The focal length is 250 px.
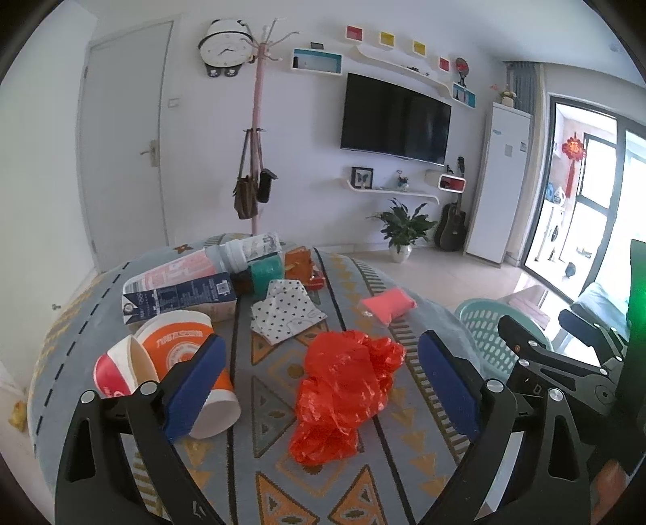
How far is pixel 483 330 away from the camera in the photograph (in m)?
0.50

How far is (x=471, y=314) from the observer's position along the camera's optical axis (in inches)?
19.46

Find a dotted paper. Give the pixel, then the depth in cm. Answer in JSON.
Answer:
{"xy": [285, 311], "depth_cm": 29.8}

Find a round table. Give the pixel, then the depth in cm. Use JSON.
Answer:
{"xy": [408, 408], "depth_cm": 21.4}

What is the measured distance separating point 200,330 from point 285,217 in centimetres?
172.5

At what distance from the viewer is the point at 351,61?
1355mm

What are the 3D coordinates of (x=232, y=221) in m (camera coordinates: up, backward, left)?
(0.339, -1.749, 0.668)

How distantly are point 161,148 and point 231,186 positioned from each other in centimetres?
61.8

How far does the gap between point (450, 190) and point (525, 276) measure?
1351mm

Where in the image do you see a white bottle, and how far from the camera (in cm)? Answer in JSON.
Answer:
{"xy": [234, 256], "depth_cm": 28.9}

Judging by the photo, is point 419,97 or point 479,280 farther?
point 479,280

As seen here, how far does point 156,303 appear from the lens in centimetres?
22.3

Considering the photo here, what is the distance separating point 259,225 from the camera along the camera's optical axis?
1.84 metres

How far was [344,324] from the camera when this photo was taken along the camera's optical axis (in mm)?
318

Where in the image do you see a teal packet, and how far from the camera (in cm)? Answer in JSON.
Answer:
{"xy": [265, 275], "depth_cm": 30.5}

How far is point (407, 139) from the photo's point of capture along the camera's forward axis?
1771mm

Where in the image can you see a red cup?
(117,374)

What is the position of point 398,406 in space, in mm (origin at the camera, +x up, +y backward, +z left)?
(-143, -218, -79)

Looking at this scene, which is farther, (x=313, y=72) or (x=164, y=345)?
(x=313, y=72)

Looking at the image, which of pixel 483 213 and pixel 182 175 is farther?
pixel 483 213

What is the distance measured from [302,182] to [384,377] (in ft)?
5.70

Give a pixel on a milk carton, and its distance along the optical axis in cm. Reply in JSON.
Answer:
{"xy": [178, 295], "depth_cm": 24.0}

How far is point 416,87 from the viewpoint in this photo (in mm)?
1572
